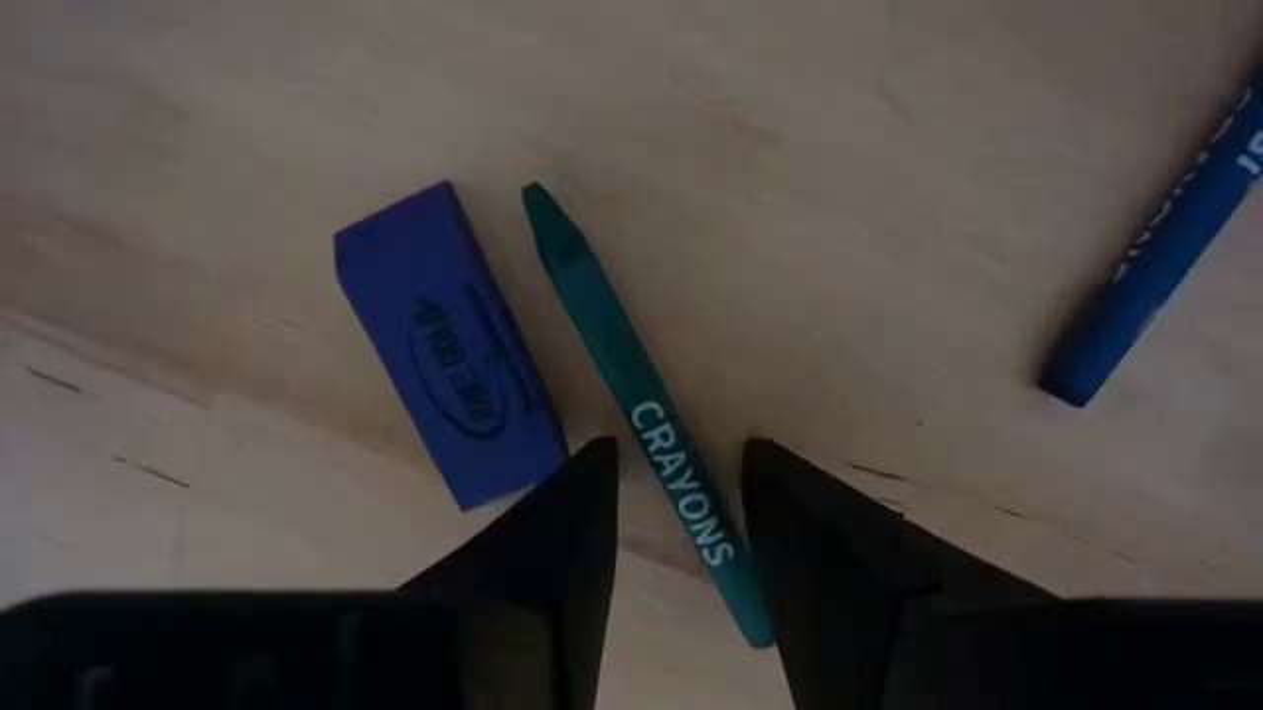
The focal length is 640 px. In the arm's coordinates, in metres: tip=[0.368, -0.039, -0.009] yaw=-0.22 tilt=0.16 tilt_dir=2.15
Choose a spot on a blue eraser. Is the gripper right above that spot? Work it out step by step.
Blue eraser: at (445, 375)
Where the gripper would land: (694, 472)
Gap right in the image: about -0.040 m
Gap up in the image: about 0.019 m
Image right, in the arm's axes = (cos(yaw), sin(yaw)) = (cos(-0.22), sin(-0.22)) = (0.976, -0.218)
Image up, in the arm's axes = (-sin(yaw), cos(yaw)) = (0.218, 0.976)
Move = gap right * image right + gap up * image up = -0.040 * (0.976, -0.218) + 0.019 * (0.218, 0.976) = (-0.035, 0.027) m
New position = tip + move = (0.368, -0.039) + (-0.035, 0.027) = (0.333, -0.012) m
Distance to move = sqrt((-0.035)^2 + 0.027^2) = 0.044 m
Lined up (within 0.02 m)? 0.044 >= 0.02, so no
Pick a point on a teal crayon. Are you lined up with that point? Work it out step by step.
Teal crayon: at (654, 421)
Where the gripper would land: (694, 472)
Gap right in the image: about -0.007 m
Gap up in the image: about 0.011 m
Image right, in the arm's axes = (cos(yaw), sin(yaw)) = (cos(-0.22), sin(-0.22)) = (0.976, -0.218)
Image up, in the arm's axes = (-sin(yaw), cos(yaw)) = (0.218, 0.976)
Move = gap right * image right + gap up * image up = -0.007 * (0.976, -0.218) + 0.011 * (0.218, 0.976) = (-0.004, 0.012) m
New position = tip + move = (0.368, -0.039) + (-0.004, 0.012) = (0.364, -0.027) m
Distance to move = sqrt((-0.004)^2 + 0.012^2) = 0.013 m
Lined up (within 0.02 m)? 0.013 < 0.02, so yes
